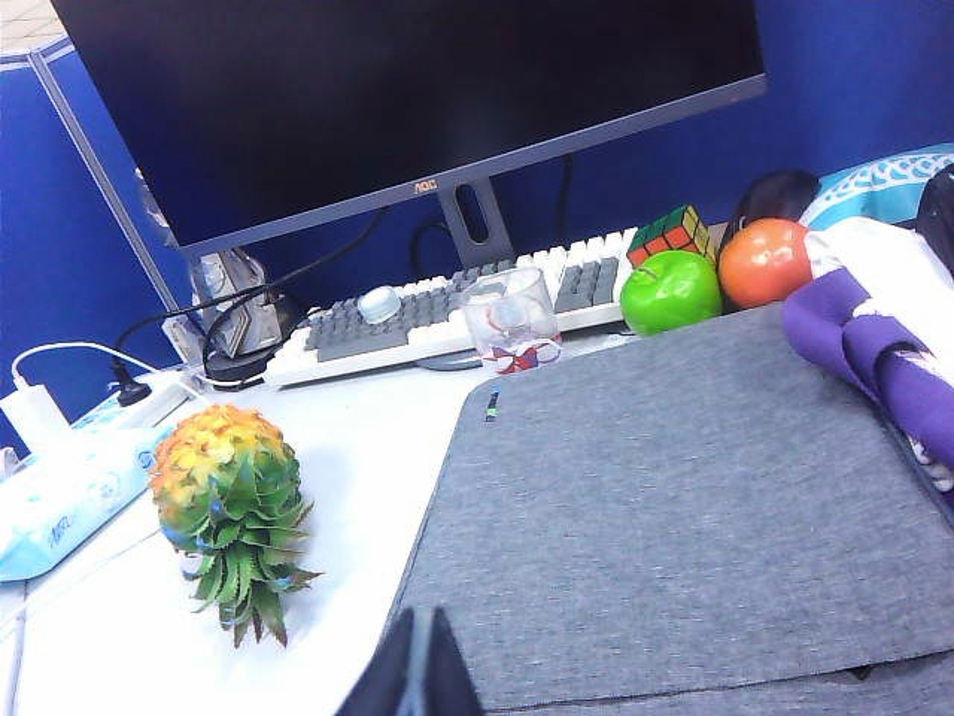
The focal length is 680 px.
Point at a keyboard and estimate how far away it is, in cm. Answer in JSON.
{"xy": [333, 343], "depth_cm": 76.8}
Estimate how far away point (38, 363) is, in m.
0.830
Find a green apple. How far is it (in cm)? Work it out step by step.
Location: (671, 291)
Opposite edges: (621, 302), (716, 277)
Apparent size = sqrt((716 - 621)^2 + (302 - 277)^2) = 98 px
True size ≈ 7.6 cm
Depth = focal length * true size / apparent size = 680 * 7.6 / 98 = 52.7 cm
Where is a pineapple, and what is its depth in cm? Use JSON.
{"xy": [227, 495], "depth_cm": 43.7}
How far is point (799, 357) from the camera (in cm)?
43.4
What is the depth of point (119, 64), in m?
0.673
